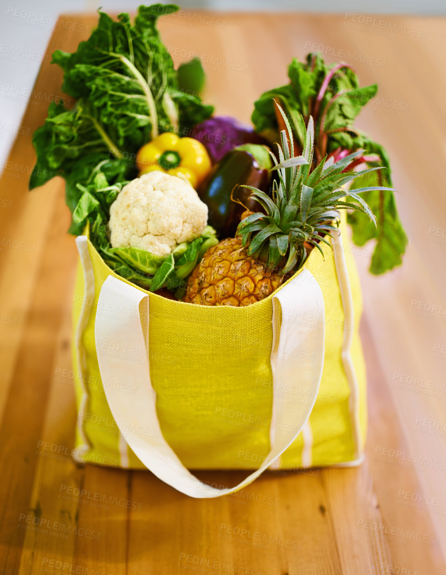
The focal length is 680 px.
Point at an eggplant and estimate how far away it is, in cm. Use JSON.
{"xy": [230, 178], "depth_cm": 92.0}
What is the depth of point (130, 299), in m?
0.754
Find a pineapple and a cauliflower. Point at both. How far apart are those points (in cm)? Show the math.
Pineapple: at (278, 227), depth ~ 79.7 cm
Cauliflower: at (157, 214), depth ~ 85.9 cm
Offset in the image plane ~ 15.0 cm
Depth offset = 85.9 - 79.7 = 6.2 cm
Distance = sqrt(offset in the image plane**2 + depth offset**2) = sqrt(15.0**2 + 6.2**2) = 16.2 cm
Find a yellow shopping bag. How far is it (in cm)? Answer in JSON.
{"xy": [219, 373], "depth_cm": 81.2}
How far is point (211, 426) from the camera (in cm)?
85.6
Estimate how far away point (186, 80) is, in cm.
110.2
